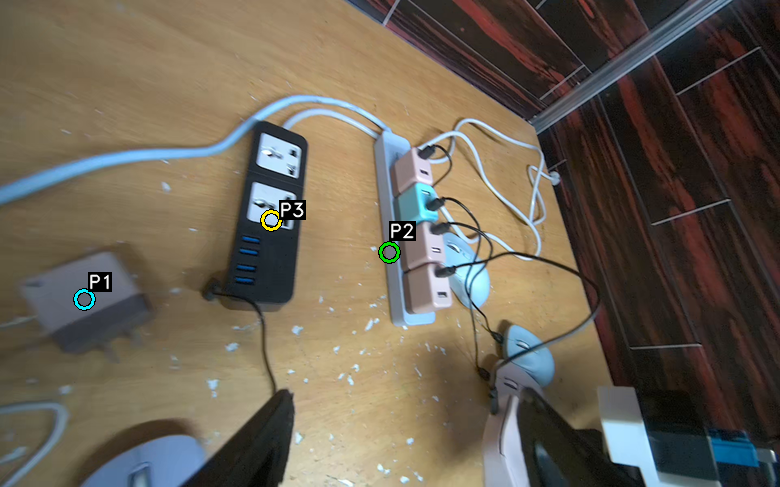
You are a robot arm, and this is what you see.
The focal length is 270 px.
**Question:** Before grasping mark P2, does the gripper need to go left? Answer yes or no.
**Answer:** yes

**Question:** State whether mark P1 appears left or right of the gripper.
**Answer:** Left, that's it.

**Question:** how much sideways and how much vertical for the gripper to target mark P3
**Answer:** 10.8cm to the left and 0.3cm up should do it.

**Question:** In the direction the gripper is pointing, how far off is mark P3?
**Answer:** 15.2cm.

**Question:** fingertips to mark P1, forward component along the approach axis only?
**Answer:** Close to 6.8cm.

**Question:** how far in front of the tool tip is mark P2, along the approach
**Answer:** 21.6cm forward.

